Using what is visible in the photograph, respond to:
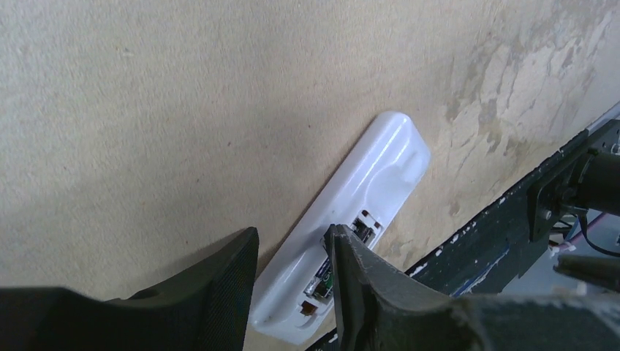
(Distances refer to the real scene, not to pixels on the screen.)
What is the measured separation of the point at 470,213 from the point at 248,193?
20.2cm

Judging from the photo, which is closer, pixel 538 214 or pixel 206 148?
pixel 206 148

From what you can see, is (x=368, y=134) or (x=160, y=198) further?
(x=368, y=134)

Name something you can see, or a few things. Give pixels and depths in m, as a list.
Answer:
- dark battery (320, 274): 0.161 m
- white remote control (366, 190): 0.165 m

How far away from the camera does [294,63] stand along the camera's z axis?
0.138 metres

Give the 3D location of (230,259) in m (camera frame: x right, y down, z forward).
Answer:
(-0.027, 0.025, 0.099)

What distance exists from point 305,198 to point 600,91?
15.48 inches

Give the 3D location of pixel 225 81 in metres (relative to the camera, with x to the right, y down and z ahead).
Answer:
(-0.036, -0.038, 0.124)

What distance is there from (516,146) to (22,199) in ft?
1.072

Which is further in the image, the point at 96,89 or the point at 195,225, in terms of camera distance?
the point at 195,225

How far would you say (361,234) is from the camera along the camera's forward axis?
16.9cm

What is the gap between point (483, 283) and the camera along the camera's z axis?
299 millimetres

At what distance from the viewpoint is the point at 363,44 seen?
0.156 m

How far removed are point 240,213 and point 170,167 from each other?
3.7 cm

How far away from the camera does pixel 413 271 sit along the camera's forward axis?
0.777ft

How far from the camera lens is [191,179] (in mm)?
128

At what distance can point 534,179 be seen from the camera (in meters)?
0.312

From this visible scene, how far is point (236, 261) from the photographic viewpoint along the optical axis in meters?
0.101
